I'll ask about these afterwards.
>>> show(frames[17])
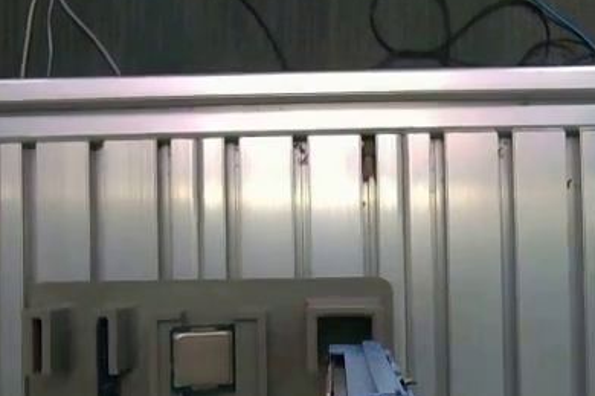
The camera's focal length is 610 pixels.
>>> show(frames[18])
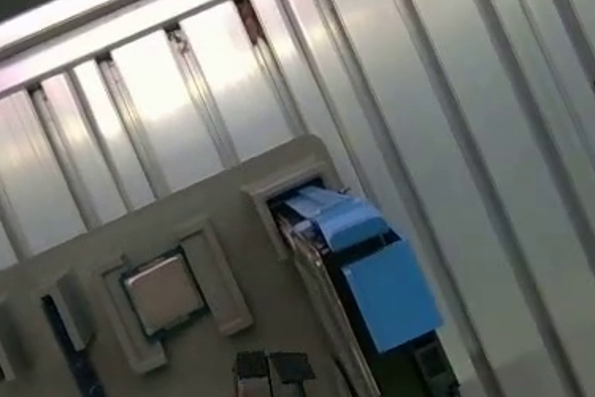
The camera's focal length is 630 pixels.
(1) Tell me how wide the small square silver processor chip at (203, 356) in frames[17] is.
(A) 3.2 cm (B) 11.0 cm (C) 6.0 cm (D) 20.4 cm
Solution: (A) 3.2 cm
